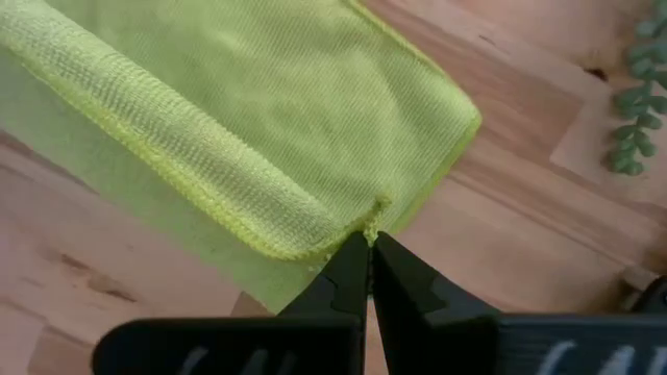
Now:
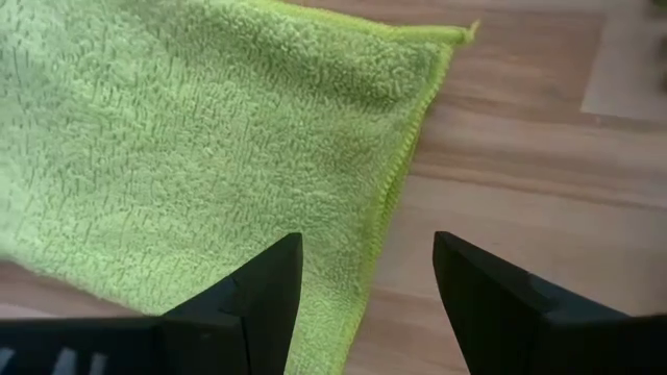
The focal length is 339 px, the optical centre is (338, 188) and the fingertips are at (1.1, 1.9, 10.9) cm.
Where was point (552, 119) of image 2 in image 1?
[530, 158]
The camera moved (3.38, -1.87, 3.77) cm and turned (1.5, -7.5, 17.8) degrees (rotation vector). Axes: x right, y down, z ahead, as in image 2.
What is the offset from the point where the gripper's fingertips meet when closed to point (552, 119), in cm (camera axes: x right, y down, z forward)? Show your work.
Match in image 1: (530, 158)
Lens distortion: small
With the camera's turn undone = (530, 158) rotated by (-1.5, 7.5, -17.8) degrees = (573, 96)
Parallax in y = 96 - 119 = -23 px
Pixels from centre = 96 - 188 = -92 px
Depth = (focal length · move down - pixels from centre · move ahead) / parallax = (339 · (-1.87) - (-92) · 3.77) / (-23) = (-633.93 - (-346.84)) / (-23) = -287.09 / (-23) = 12.5 cm
Right of the camera = (x - centre x) · depth / focal length = (552 - 338) · 12.5 / 339 = 7.9 cm
Down from the camera = (y - centre y) · depth / focal length = (119 - 188) · 12.5 / 339 = -2.5 cm
Offset = (right, down, depth) - fingertips = (7.9, -2.5, 12.5) - (1.1, 1.9, 10.9) = (6.8, -4.4, 1.6) cm
Would the fingertips close on that exact spot? no
